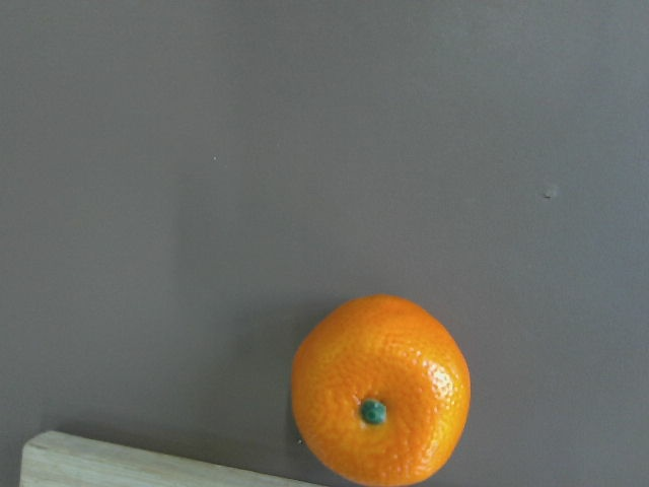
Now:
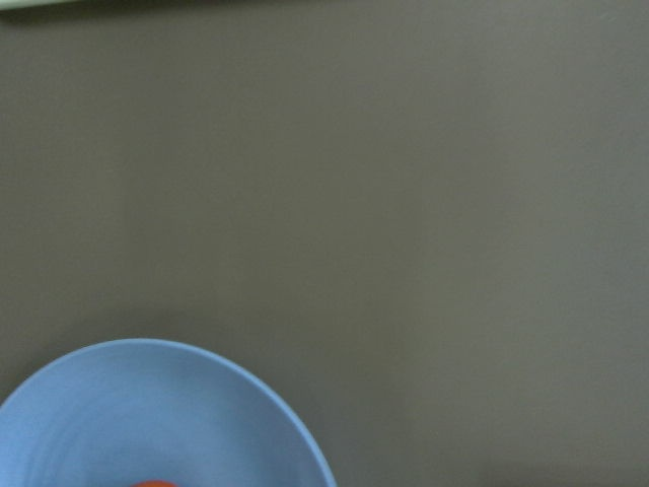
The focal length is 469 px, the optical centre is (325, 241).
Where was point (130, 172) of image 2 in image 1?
out of view
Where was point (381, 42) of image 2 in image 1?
out of view
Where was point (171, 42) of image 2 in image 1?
out of view
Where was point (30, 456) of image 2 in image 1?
out of view
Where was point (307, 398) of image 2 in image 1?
out of view
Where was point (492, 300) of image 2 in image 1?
[79, 230]
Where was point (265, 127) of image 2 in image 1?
out of view
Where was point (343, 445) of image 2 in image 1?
out of view
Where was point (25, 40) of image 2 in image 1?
out of view
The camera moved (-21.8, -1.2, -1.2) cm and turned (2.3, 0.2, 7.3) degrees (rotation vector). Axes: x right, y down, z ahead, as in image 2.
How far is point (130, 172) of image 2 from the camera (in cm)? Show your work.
Same point in image 1: out of view, so can't triangulate
Estimated depth ≈ 28.2 cm
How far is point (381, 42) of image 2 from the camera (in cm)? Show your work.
Same point in image 1: out of view, so can't triangulate
Estimated depth ≈ 26.2 cm
